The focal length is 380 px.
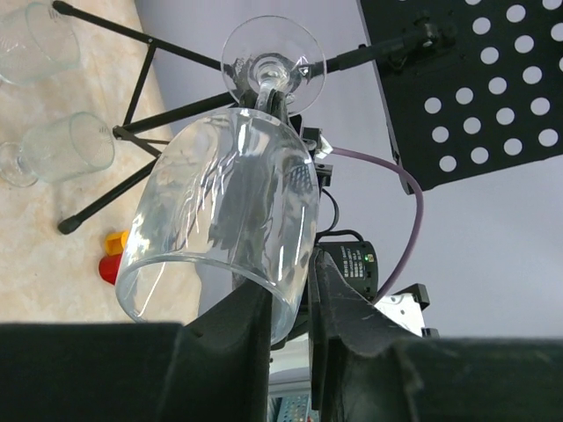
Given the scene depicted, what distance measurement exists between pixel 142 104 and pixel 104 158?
1.122ft

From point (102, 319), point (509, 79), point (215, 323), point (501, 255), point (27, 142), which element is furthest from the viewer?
point (501, 255)

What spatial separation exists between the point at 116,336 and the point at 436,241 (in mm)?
854

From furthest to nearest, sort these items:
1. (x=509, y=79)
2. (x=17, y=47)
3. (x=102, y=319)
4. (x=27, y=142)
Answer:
(x=102, y=319)
(x=509, y=79)
(x=27, y=142)
(x=17, y=47)

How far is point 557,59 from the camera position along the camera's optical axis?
477mm

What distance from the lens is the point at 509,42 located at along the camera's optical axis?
1.628 ft

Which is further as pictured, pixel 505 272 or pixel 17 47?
pixel 505 272

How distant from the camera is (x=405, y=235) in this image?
0.825 metres

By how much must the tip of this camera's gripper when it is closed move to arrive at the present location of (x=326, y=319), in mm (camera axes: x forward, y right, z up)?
(-65, 5, -5)

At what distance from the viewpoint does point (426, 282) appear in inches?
32.76

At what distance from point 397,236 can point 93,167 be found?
0.623 m

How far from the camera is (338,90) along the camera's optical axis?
2.633 feet

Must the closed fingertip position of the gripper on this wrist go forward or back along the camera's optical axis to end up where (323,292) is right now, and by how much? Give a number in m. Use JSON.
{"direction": "back", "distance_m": 0.047}

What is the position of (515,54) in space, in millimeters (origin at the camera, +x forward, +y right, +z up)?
(495, 314, 211)

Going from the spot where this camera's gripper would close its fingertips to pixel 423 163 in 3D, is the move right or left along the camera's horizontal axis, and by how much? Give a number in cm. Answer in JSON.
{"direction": "right", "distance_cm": 20.2}

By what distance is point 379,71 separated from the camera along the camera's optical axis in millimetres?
563

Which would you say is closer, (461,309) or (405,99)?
(405,99)

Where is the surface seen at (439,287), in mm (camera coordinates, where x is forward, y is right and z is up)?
(828, 351, -171)

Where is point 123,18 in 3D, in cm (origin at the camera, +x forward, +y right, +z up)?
(76.2, -31.3, 38.4)

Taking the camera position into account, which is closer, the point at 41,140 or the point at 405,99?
the point at 41,140

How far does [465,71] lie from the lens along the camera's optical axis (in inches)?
20.38

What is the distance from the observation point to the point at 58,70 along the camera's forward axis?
0.430 meters

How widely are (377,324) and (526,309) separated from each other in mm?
896

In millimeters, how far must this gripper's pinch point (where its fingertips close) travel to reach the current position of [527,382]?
120

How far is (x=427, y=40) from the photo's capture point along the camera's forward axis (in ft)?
1.623

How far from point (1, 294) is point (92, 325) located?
18.91 inches

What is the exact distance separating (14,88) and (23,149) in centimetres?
12.1
